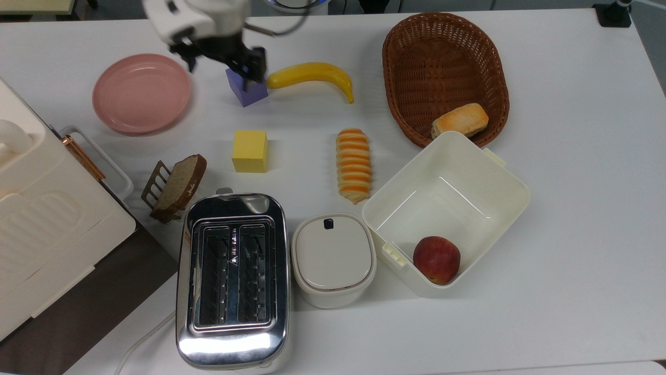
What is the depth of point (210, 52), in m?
0.65
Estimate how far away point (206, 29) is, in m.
0.59
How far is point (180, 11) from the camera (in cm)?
57.1
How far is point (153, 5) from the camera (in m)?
0.57
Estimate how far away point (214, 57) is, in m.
0.71
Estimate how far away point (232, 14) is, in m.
0.58
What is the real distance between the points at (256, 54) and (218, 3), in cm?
13.8
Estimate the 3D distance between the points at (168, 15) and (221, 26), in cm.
6.4
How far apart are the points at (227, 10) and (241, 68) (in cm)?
15.5
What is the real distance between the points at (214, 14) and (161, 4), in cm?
6.9
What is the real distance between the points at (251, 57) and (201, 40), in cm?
8.3
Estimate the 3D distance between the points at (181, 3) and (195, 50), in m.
0.13
